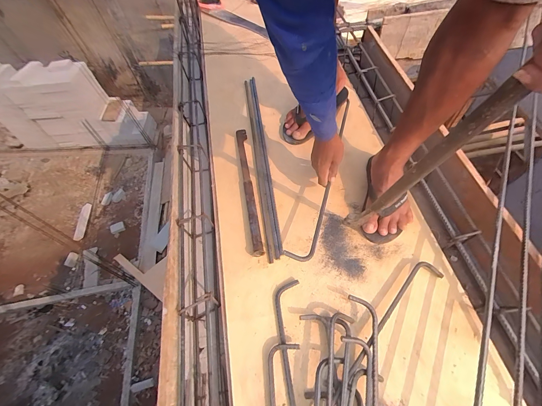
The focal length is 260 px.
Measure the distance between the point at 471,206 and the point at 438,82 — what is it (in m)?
0.320

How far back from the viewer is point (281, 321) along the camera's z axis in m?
0.550

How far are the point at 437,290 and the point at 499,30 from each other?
1.585ft

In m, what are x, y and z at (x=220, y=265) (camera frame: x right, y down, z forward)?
(-0.120, 0.146, 0.619)

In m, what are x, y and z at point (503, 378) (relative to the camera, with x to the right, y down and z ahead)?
(0.426, 0.322, 0.484)

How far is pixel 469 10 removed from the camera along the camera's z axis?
0.422 metres

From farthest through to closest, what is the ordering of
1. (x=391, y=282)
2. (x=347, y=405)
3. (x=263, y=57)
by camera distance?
(x=263, y=57) → (x=391, y=282) → (x=347, y=405)

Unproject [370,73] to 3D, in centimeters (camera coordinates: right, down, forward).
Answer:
(34.0, -44.7, 90.5)

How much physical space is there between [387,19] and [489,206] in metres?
0.789

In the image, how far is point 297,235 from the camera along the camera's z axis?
25.90 inches

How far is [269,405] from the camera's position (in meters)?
0.474

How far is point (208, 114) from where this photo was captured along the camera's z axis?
0.888 m

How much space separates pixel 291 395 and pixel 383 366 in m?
0.185

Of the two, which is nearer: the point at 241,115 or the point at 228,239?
the point at 228,239

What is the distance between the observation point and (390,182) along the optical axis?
2.053 feet

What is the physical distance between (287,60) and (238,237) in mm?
403

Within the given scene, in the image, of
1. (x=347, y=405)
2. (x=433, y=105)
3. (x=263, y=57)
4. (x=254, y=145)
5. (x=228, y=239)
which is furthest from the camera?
(x=263, y=57)

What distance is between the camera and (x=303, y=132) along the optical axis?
31.41 inches

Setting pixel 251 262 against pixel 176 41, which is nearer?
pixel 251 262

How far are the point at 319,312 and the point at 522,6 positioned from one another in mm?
604

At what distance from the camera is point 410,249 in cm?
62.4

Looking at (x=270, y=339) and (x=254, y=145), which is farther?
(x=254, y=145)

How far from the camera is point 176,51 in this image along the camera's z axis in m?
0.958
